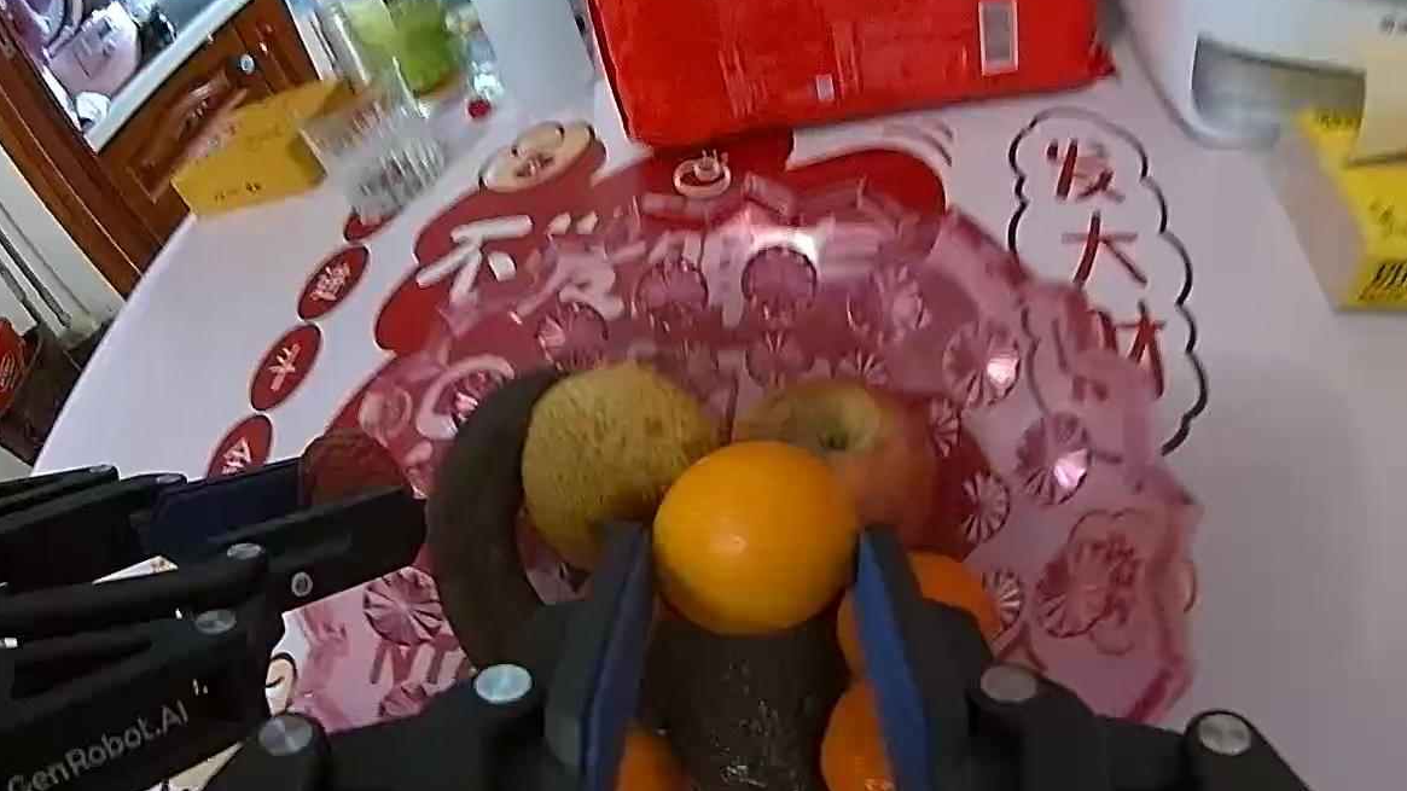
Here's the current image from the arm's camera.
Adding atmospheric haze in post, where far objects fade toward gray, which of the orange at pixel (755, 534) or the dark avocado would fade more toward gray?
the dark avocado
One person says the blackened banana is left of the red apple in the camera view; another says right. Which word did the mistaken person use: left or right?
right
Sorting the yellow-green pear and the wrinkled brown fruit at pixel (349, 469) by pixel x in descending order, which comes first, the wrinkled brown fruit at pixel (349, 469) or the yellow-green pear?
the yellow-green pear
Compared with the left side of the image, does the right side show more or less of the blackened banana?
less
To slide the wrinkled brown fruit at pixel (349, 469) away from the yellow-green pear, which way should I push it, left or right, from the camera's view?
left
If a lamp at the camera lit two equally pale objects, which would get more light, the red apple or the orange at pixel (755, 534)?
the orange
